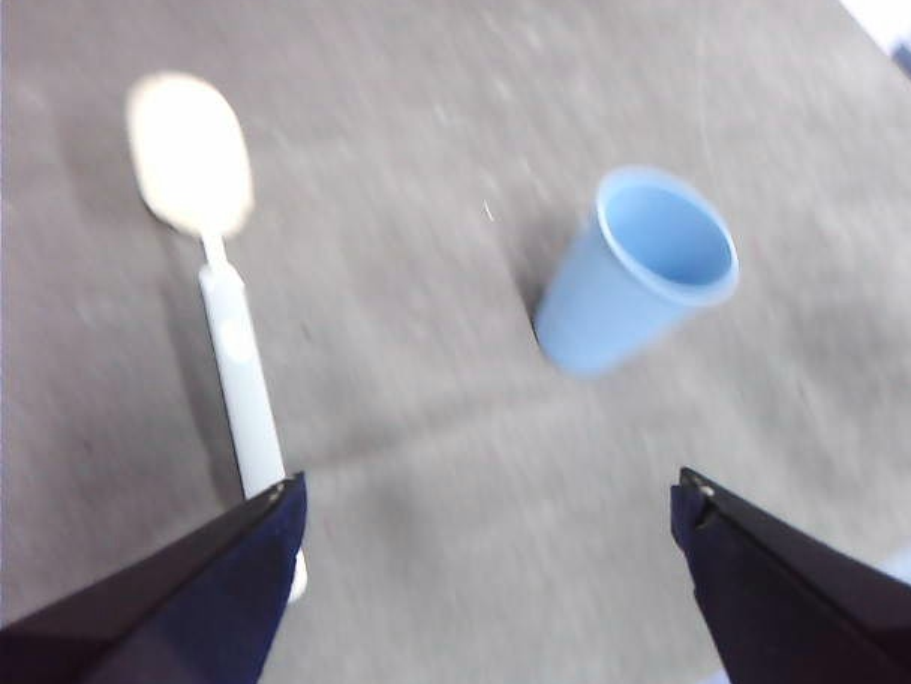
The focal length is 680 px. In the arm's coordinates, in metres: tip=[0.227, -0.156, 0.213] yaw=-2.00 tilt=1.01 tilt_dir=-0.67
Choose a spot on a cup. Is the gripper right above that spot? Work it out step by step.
Cup: at (637, 270)
Going straight down, the gripper lands at: (325, 681)
Gap right in the picture ≈ 0.107 m
Gap up in the picture ≈ 0.165 m
Picture right, in the arm's axes = (cos(yaw), sin(yaw)) = (cos(-2.00), sin(-2.00)) = (-0.416, -0.909)
Picture up, in the arm's axes = (-sin(yaw), cos(yaw)) = (0.909, -0.416)
Move = gap right * picture right + gap up * picture up = 0.107 * (-0.416, -0.909) + 0.165 * (0.909, -0.416) = (0.105, -0.166) m
Target = tip + move = (0.227, -0.156) + (0.105, -0.166) = (0.332, -0.322) m
Length of the move = sqrt(0.105^2 + (-0.166)^2) = 0.196 m
Lined up (within 0.02 m)? 0.196 >= 0.02, so no
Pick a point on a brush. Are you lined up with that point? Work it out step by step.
Brush: at (216, 264)
Going straight down, the gripper lands at: (325, 681)
Gap right in the picture ≈ -0.085 m
Gap up in the picture ≈ 0.188 m
Picture right, in the arm's axes = (cos(yaw), sin(yaw)) = (cos(-2.00), sin(-2.00)) = (-0.416, -0.909)
Picture up, in the arm's axes = (-sin(yaw), cos(yaw)) = (0.909, -0.416)
Move = gap right * picture right + gap up * picture up = -0.085 * (-0.416, -0.909) + 0.188 * (0.909, -0.416) = (0.206, -0.001) m
Target = tip + move = (0.227, -0.156) + (0.206, -0.001) = (0.433, -0.157) m
Length of the move = sqrt(0.206^2 + (-0.001)^2) = 0.206 m
Lined up (within 0.02 m)? 0.206 >= 0.02, so no
